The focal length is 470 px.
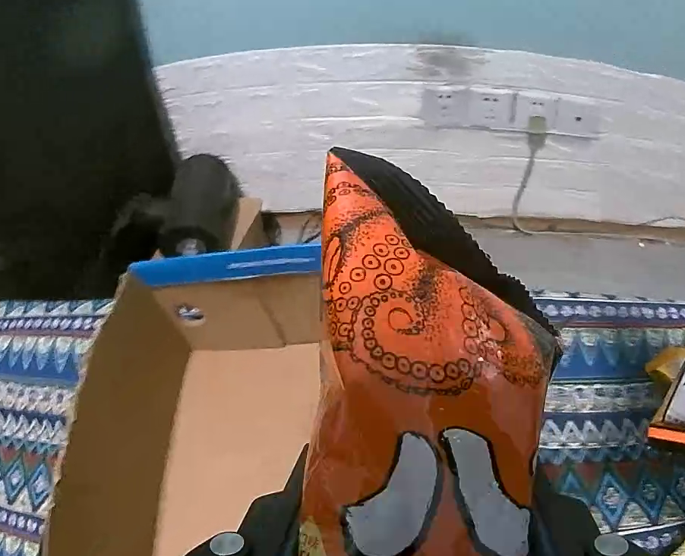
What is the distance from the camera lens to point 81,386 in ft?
0.851

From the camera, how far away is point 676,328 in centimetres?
34.8

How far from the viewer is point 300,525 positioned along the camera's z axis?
3.18 inches

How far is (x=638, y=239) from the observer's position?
0.939 m

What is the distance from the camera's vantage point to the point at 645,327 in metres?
0.353

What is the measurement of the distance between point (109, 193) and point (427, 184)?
614 millimetres

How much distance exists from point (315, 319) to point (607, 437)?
0.813ft

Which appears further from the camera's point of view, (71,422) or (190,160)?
(190,160)

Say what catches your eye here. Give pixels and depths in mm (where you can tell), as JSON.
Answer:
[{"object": "worktop", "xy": [1, 431]}, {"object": "orange octopus-print snack bag", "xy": [427, 469], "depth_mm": 77}, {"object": "open cardboard box", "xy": [176, 416], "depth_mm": 360}]

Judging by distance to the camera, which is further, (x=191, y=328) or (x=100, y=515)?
(x=191, y=328)

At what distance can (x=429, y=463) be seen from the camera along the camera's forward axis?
0.077 m

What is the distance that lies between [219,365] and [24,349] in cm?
23.6

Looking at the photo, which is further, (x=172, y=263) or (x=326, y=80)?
(x=326, y=80)

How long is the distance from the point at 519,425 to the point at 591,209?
99.9 cm

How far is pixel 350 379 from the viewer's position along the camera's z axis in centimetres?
8.4

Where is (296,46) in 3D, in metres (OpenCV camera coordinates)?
(-0.092, -0.406, 0.746)

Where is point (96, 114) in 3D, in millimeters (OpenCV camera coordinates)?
(-397, -267, 639)

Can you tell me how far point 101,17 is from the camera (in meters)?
0.587
